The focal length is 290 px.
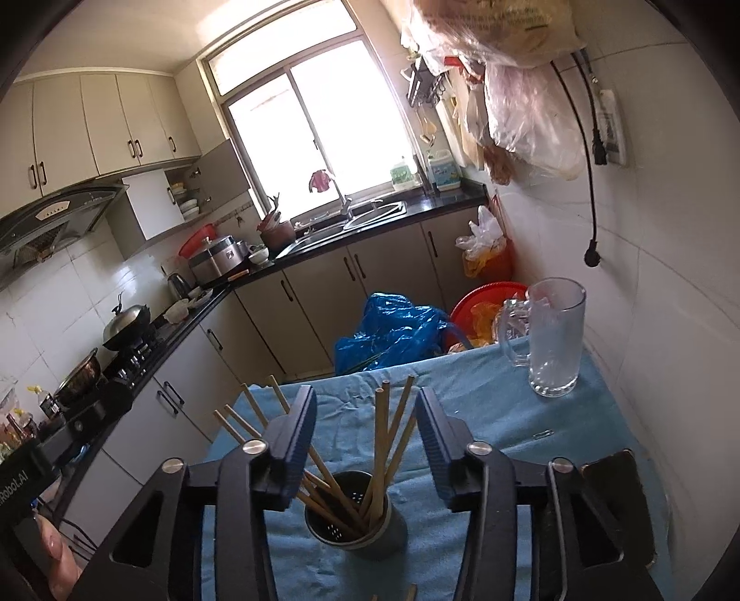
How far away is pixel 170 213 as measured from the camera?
1375 millimetres

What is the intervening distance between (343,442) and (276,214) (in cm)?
156.7

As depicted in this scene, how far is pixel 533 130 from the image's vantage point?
0.357 meters

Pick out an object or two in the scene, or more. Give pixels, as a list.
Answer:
- glass mug [553, 338]

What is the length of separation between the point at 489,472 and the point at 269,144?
85.26 inches

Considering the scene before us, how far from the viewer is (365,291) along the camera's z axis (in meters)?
1.456

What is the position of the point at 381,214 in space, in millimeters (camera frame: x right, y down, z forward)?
(89, -558, 1440)

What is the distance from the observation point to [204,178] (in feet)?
5.487

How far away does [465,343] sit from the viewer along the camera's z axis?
70.4cm

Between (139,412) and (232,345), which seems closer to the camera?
(139,412)

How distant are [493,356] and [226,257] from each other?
1.515 meters

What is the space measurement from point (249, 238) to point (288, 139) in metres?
0.775

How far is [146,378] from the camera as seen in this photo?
2.825 ft

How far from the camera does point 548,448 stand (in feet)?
0.898

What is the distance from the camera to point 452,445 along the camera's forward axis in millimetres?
80

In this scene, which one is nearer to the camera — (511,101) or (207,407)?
(511,101)

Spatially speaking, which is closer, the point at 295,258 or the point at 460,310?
the point at 460,310

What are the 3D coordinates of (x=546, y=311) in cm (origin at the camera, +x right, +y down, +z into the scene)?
(21.1, -1.0, 28.2)
